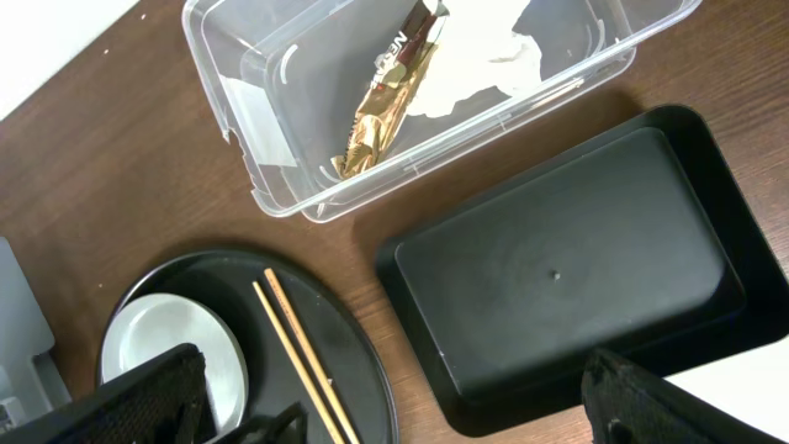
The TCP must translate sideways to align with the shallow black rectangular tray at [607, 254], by 180 mm to the right.
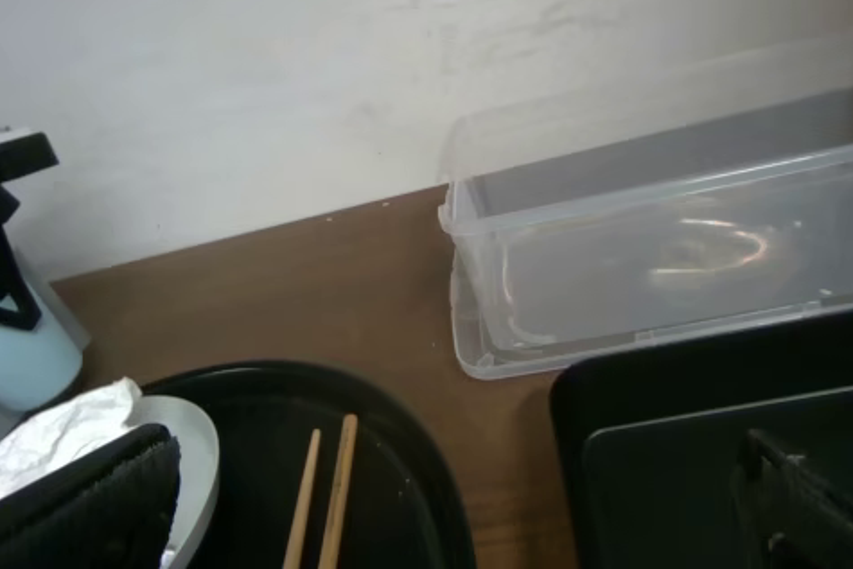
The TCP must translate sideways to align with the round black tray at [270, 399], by 120 mm to the left.
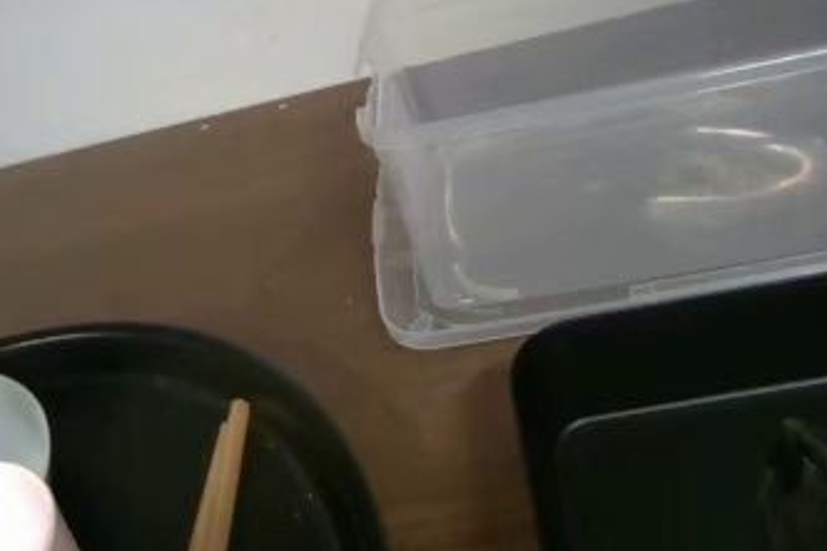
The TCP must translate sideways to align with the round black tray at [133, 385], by 112 mm to the left.
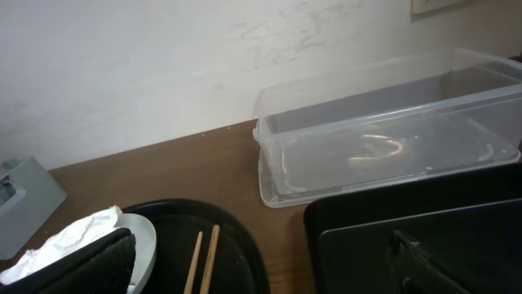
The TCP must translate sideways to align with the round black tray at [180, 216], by 113 mm to the left.
